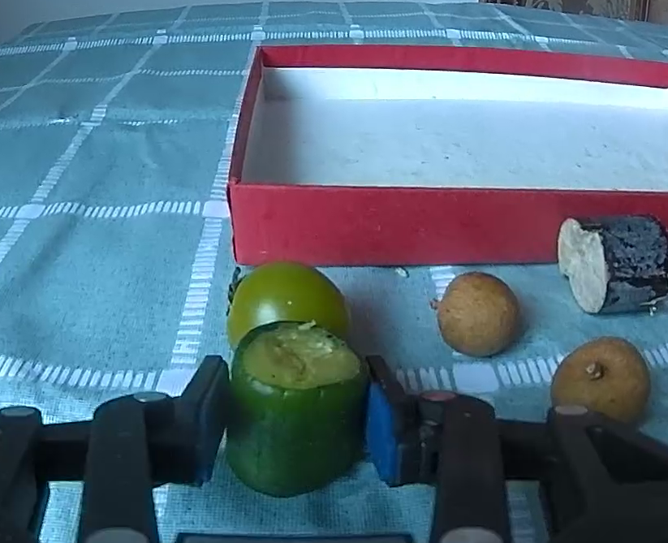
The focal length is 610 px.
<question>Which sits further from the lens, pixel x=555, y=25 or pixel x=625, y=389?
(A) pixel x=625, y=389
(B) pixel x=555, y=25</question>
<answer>B</answer>
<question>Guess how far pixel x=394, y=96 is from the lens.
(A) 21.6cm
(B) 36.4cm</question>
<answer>B</answer>
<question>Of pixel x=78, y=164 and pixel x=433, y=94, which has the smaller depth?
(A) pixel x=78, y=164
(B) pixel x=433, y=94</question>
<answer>A</answer>
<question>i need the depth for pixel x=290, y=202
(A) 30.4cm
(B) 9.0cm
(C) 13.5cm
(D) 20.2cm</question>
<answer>D</answer>
